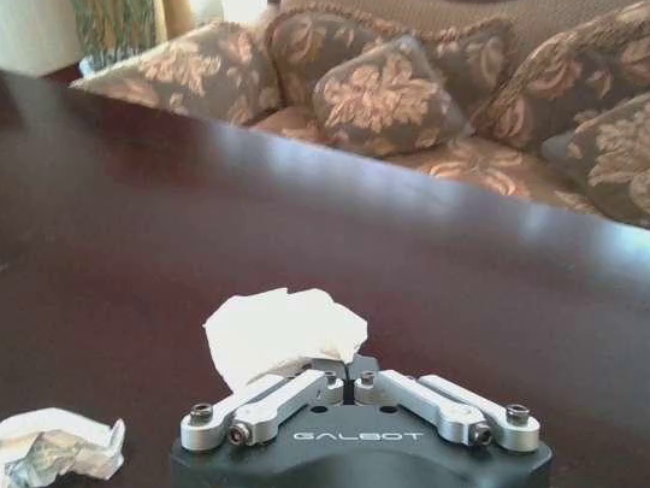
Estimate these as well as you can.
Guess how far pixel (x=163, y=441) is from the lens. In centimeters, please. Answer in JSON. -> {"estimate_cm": 21.6}
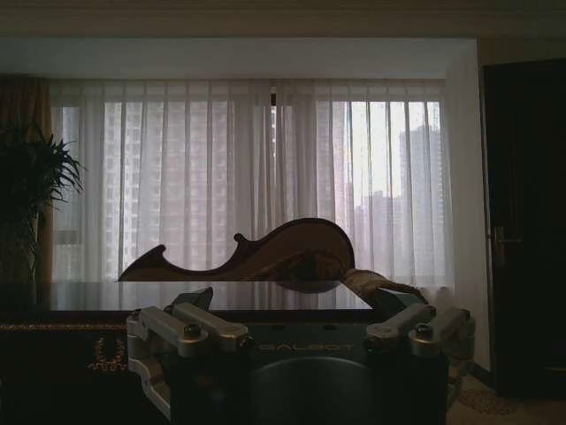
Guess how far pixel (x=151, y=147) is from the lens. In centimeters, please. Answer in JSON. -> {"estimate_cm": 302.2}
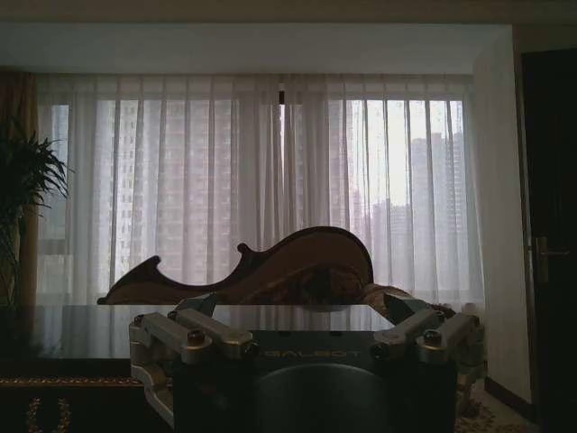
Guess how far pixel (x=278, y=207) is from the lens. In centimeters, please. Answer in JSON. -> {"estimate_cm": 279.6}
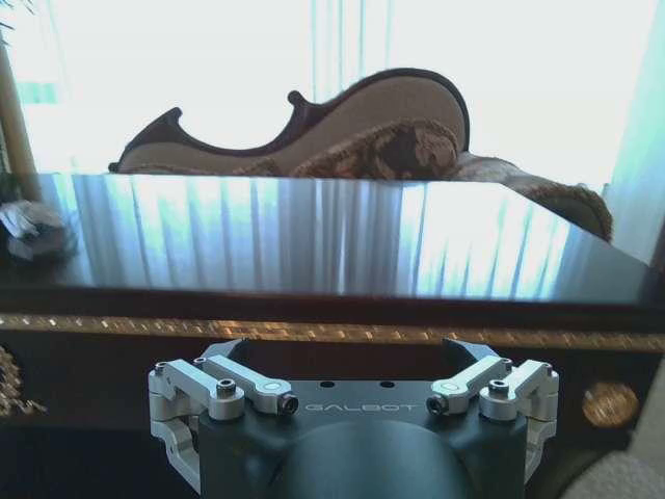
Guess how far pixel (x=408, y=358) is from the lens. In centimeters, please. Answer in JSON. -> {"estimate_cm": 33.0}
